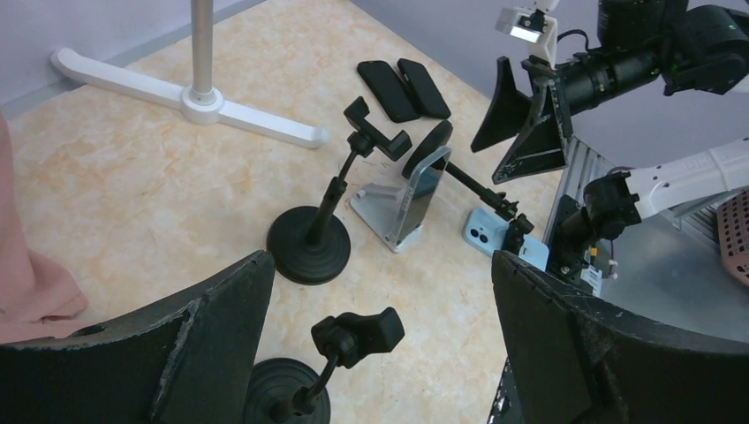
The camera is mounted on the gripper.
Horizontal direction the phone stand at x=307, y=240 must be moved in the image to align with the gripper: right.
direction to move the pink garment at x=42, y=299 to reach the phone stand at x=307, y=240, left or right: right
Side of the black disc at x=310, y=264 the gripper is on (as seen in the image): right
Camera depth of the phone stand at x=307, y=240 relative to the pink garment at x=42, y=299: farther.
